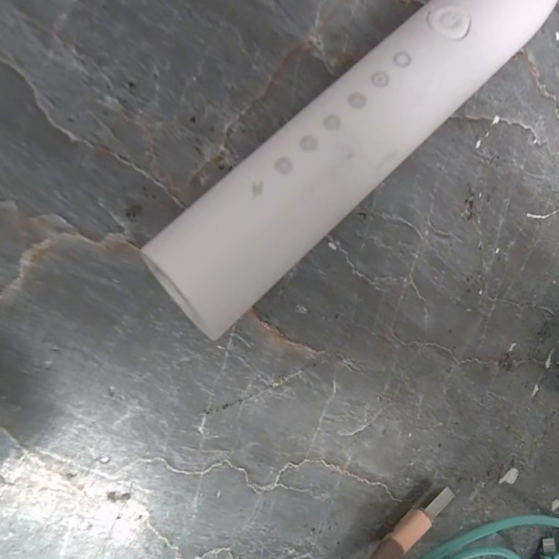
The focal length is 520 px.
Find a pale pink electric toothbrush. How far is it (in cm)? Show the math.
Location: (359, 133)
Endpoints: (363, 58), (430, 135)
Size in pixels = √((430 - 363)² + (135 - 58)²) = 102 px
Physical size ≈ 2.3 cm
Depth = focal length × physical size / size in pixels = 520 × 2.3 / 102 = 11.7 cm
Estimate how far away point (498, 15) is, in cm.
12.8
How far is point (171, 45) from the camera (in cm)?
11.2
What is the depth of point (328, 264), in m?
0.150
